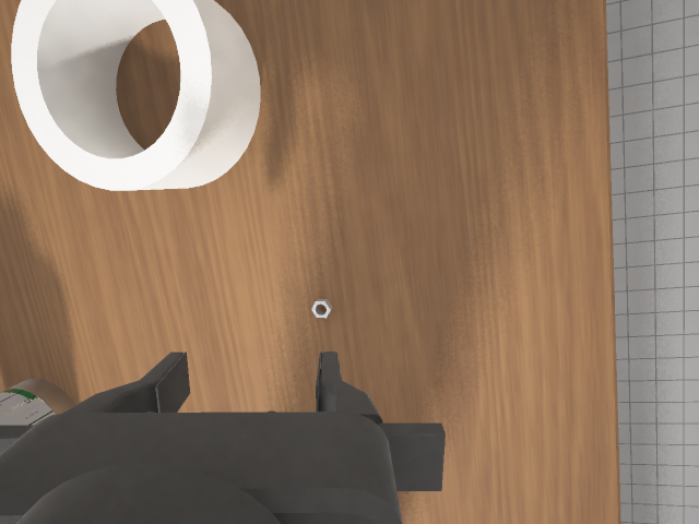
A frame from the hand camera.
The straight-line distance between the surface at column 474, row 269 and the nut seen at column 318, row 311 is 8.9 cm.
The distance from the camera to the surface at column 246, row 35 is 21.4 cm.
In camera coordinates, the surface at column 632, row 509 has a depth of 87.8 cm.
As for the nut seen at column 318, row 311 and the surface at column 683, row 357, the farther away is the surface at column 683, row 357.
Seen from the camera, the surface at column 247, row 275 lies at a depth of 24.2 cm.
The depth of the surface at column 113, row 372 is 28.0 cm.
